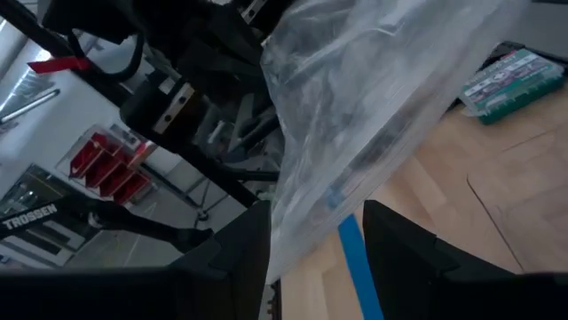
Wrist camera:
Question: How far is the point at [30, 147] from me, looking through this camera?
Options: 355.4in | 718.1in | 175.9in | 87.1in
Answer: 175.9in

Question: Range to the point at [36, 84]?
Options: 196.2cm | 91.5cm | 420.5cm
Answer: 420.5cm

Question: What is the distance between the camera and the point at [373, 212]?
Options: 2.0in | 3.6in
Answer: 3.6in

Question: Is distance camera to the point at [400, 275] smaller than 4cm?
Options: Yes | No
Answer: No

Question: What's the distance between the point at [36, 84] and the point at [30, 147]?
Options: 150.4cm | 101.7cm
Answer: 101.7cm

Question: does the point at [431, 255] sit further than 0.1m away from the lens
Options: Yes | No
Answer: No

